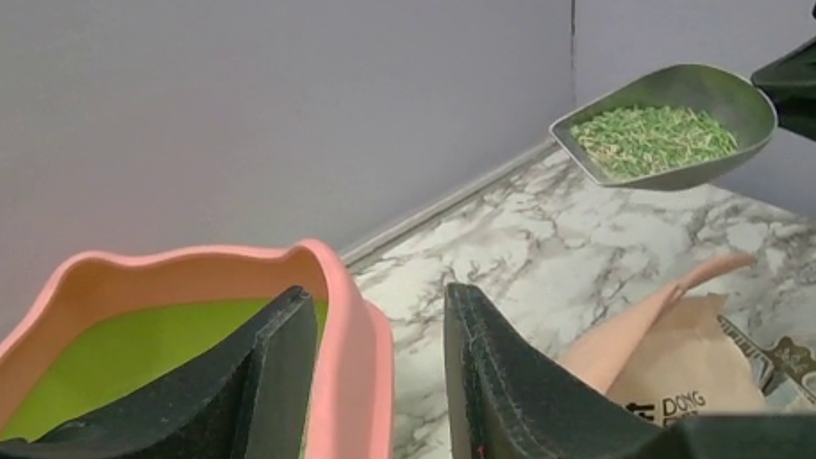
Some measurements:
To protect a centred gripper from the greenish clean litter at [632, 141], on which side should a bumper pad go, left or right? Answer: right
I want a half-size crop that includes the greenish clean litter. Which half do I discard, right or left? Answer: left
